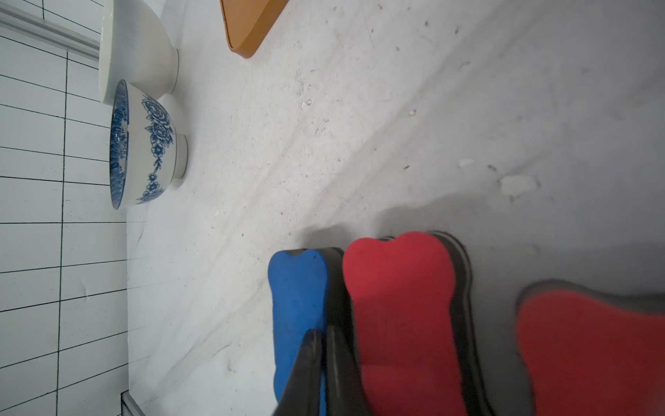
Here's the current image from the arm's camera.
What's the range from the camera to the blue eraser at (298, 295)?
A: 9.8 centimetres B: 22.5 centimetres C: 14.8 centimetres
A
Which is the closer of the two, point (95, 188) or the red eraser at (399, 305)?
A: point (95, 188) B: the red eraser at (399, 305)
B
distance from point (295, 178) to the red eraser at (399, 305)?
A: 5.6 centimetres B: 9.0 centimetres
B
